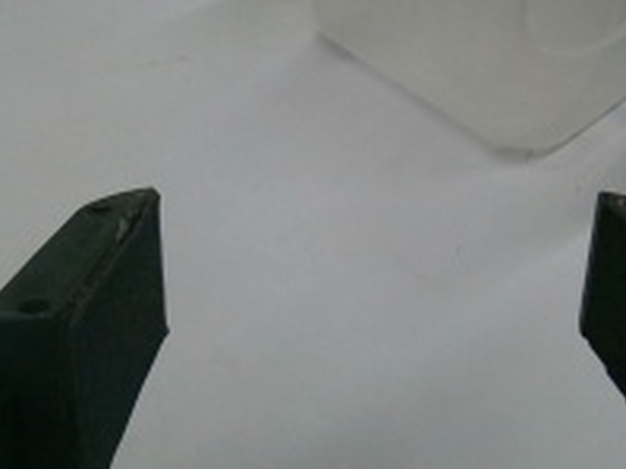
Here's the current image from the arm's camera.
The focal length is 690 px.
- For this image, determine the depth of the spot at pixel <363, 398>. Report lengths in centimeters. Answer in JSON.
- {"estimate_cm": 19.1}
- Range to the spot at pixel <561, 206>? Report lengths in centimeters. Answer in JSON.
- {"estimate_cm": 23.3}
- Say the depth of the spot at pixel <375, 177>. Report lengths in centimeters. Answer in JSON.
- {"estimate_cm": 24.6}
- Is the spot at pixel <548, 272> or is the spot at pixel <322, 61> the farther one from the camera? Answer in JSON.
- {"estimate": "spot at pixel <322, 61>"}
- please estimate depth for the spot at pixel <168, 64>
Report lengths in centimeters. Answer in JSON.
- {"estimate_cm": 29.9}
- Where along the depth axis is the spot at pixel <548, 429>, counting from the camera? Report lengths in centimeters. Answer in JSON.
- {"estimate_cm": 18.3}
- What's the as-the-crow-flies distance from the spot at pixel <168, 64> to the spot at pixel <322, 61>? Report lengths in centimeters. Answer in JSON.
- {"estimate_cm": 6.8}
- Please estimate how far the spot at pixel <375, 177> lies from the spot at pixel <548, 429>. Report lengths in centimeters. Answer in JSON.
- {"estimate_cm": 10.4}
